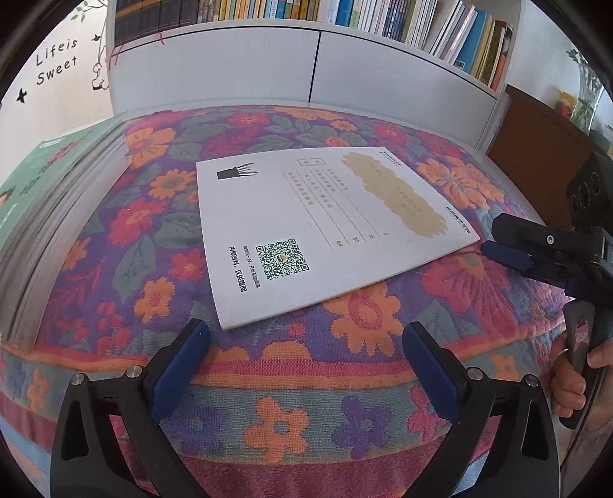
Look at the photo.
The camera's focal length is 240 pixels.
Operator: Find which of point (396, 367) and point (277, 66) lies farther from the camera.
a: point (396, 367)
b: point (277, 66)
Robot: b
Operator: Find which of point (464, 185) and point (213, 327) lies farther from the camera.
a: point (464, 185)
b: point (213, 327)
Robot: a
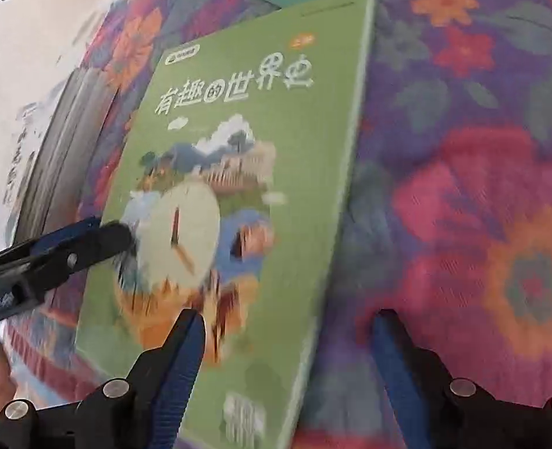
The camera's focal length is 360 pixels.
Operator: Find which of point (156, 428) and point (110, 180) lies farther from the camera.
a: point (110, 180)
b: point (156, 428)
Robot: a
Operator: Find which of point (169, 123) and point (426, 336) lies farther from the camera.
a: point (426, 336)
b: point (169, 123)
Robot: b
